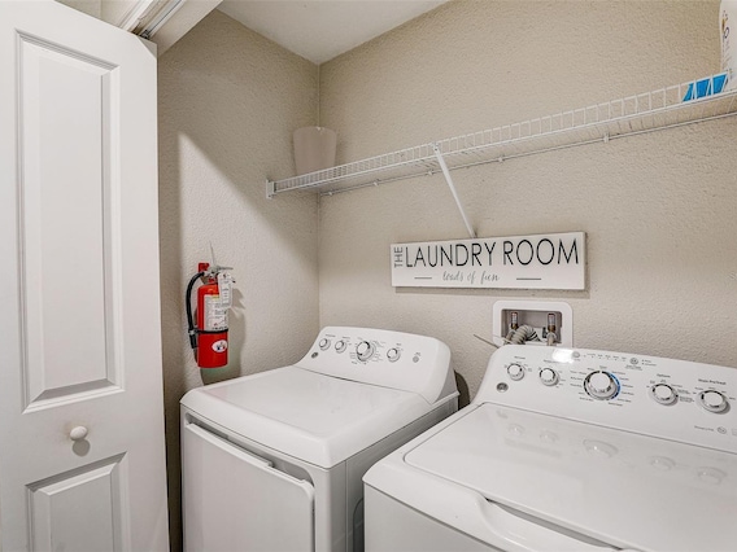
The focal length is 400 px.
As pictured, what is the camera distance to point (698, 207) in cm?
117

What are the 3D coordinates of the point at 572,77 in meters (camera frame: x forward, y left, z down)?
(1.36, -0.69, -0.67)

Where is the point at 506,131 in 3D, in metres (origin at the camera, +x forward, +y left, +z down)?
(1.49, -0.51, -0.54)

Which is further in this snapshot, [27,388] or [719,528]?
[27,388]

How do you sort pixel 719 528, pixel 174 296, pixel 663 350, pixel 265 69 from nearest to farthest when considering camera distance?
pixel 719 528 → pixel 663 350 → pixel 174 296 → pixel 265 69

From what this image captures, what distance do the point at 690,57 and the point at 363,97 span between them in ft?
4.02

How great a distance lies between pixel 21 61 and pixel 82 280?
582 mm

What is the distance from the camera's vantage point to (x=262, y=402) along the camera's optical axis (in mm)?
1243

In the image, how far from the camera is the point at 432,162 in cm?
154

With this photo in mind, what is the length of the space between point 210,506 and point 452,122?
162cm

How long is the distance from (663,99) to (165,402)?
1.94 m

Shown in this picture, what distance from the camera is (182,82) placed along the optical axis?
152 centimetres

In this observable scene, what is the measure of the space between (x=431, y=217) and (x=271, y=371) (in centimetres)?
93

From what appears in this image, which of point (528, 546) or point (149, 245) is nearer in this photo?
point (528, 546)

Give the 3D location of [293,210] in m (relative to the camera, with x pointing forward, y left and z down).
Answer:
(1.96, 0.37, -0.32)

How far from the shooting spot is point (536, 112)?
56.3 inches

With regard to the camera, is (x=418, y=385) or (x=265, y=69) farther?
(x=265, y=69)

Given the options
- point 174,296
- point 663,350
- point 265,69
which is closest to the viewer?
point 663,350

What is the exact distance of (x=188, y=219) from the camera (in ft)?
5.04

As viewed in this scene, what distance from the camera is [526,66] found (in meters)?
1.45

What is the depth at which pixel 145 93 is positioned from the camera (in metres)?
1.24

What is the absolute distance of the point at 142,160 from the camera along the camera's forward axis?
4.03 feet

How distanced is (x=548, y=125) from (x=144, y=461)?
175cm
